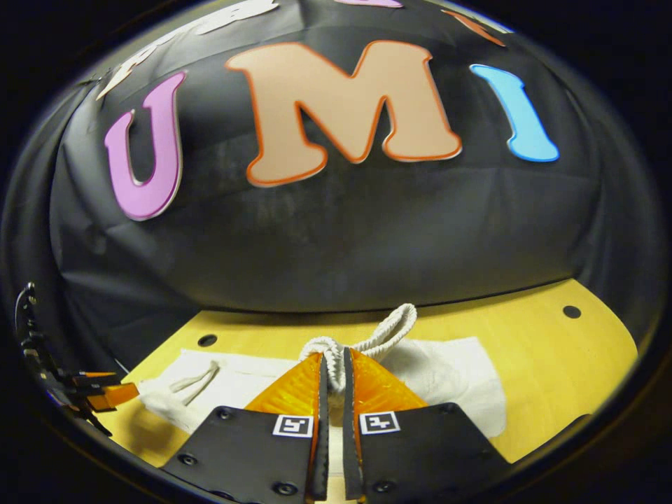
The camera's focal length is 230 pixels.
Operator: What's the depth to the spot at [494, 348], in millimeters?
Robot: Maybe 256 mm.
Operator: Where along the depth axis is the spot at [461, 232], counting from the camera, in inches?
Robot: About 12.0 in.
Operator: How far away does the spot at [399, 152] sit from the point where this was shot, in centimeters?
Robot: 26.1 cm from the camera.
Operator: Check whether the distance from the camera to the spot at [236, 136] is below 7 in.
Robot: no
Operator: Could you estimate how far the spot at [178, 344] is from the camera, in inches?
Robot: Maybe 14.5 in.
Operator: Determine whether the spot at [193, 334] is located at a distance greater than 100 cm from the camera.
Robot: no
